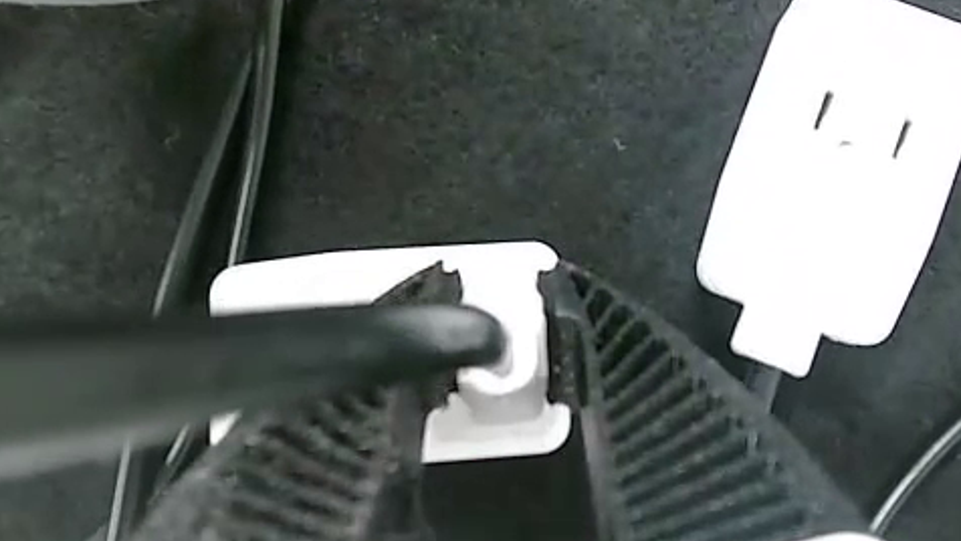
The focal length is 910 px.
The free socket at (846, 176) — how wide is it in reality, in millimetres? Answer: About 31 mm across.
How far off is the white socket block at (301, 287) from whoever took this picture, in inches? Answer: 5.1 in or so.
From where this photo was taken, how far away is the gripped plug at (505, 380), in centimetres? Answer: It's 12.0 cm away.
